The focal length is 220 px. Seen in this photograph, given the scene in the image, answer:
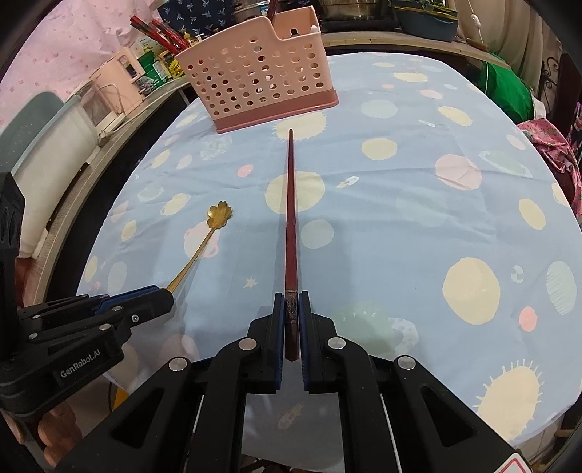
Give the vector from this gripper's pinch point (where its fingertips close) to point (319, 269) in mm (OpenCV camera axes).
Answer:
(17, -20, 22)

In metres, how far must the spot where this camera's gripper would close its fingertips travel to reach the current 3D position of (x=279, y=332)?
0.046

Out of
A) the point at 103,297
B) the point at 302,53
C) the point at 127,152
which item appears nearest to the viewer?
the point at 103,297

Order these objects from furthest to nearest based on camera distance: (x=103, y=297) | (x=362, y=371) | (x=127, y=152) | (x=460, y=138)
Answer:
(x=127, y=152), (x=460, y=138), (x=103, y=297), (x=362, y=371)

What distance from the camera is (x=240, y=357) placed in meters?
0.067

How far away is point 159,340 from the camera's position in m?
0.157

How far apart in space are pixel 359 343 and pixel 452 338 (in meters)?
0.060

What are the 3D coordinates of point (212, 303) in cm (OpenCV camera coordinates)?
(-6.1, 4.5, 16.1)

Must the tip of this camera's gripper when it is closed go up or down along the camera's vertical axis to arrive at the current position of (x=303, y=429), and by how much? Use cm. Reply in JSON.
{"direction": "down", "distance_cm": 7.3}

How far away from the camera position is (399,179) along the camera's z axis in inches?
6.61

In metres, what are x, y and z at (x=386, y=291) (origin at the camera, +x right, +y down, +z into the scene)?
(0.059, 0.029, 0.130)

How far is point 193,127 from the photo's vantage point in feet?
1.167

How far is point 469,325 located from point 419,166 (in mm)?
136

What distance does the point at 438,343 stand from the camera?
10.4cm

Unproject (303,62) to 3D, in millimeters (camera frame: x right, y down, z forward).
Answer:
(13, -217, 203)

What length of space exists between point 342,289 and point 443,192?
11.5cm

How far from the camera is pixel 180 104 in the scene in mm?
592

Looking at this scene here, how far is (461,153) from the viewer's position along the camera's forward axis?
161mm

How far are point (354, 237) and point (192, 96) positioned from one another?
826 mm

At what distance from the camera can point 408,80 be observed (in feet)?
0.846

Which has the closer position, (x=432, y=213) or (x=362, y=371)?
(x=362, y=371)

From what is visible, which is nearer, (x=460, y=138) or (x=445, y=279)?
(x=445, y=279)

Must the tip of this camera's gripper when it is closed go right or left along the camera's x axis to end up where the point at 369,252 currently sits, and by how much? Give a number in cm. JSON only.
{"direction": "right", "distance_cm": 5.1}

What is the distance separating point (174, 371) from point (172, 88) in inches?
28.15

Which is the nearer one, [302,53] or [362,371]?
[362,371]

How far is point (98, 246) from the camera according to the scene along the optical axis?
0.268m

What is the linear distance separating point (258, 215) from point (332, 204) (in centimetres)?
6.3
